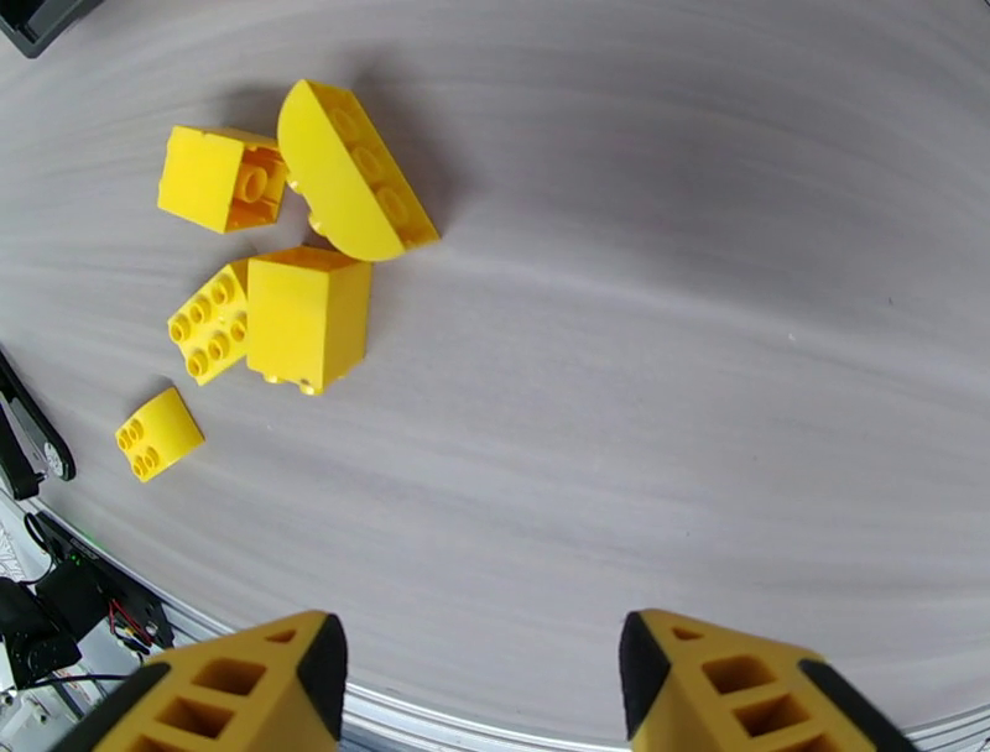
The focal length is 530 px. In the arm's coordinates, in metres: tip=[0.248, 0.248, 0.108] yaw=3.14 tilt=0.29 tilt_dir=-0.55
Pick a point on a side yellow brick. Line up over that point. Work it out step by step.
Side yellow brick: at (160, 434)
Where the gripper would land: (568, 433)
Gap right in the picture: about -0.187 m
Gap up in the picture: about -0.014 m
Picture right, in the arm's axes = (cos(yaw), sin(yaw)) = (cos(3.14), sin(3.14)) = (-1.000, 0.002)
Picture up, in the arm's axes = (-sin(yaw), cos(yaw)) = (-0.002, -1.000)
Move = gap right * picture right + gap up * picture up = -0.187 * (-1.000, 0.002) + (-0.014) * (-0.002, -1.000) = (0.187, 0.014) m
Target = tip + move = (0.248, 0.248) + (0.187, 0.014) = (0.435, 0.262) m
Distance to move = sqrt(0.187^2 + 0.014^2) = 0.188 m
Lined up before moving (within 0.02 m)? 0.188 >= 0.02, so no
